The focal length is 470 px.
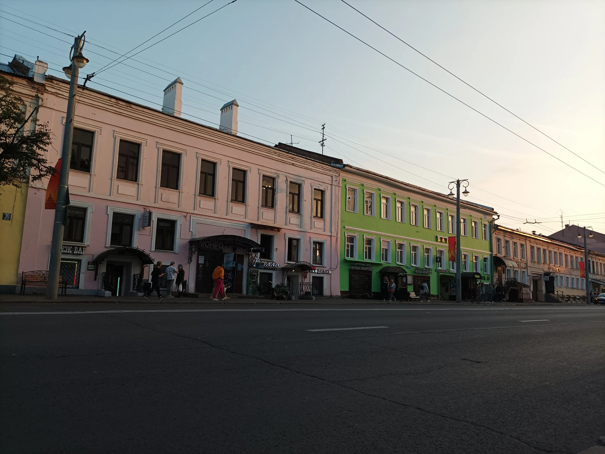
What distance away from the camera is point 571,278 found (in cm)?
6857

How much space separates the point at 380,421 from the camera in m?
4.52

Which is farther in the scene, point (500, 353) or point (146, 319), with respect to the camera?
point (146, 319)

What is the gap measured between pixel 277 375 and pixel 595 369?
206 inches

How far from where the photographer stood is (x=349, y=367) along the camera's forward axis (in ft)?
22.2

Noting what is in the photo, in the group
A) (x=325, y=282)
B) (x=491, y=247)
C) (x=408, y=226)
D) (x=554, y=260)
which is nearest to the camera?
(x=325, y=282)

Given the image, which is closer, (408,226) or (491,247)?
(408,226)

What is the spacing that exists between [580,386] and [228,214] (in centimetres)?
2272

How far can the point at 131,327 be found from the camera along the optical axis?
30.1ft

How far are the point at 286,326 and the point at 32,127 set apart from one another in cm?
1655

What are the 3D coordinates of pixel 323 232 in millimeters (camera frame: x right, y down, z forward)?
(1487, 374, 32750)

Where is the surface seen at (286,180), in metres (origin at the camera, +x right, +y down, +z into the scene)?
(-1.08, -3.03, 30.92)

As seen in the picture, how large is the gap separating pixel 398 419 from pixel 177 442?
212 centimetres

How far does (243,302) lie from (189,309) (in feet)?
21.7

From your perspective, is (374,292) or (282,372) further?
(374,292)

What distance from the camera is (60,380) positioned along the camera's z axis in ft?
17.1

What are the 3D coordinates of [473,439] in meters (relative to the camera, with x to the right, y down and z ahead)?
(1.51, 1.89, 4.16)

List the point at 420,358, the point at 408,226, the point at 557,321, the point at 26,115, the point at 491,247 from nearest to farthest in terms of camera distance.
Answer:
the point at 420,358 < the point at 557,321 < the point at 26,115 < the point at 408,226 < the point at 491,247

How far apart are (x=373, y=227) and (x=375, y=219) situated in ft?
2.24

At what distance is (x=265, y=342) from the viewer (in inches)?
326

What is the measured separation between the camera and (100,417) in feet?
13.8

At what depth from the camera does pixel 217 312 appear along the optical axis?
43.9 ft

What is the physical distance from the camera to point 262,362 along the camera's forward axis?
673 centimetres
